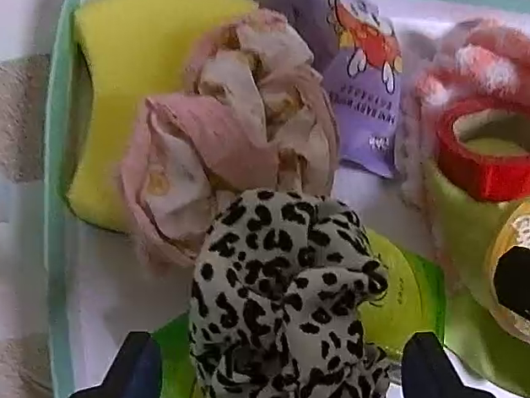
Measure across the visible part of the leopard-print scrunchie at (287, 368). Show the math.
Physical size ≈ 4.9 cm
Edge pixels: (191, 349), (365, 342)
Apparent size = √((365 - 191)² + (349 - 342)²) = 174 px
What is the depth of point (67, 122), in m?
0.180
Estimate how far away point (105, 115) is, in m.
0.175
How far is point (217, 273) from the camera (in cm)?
13.4
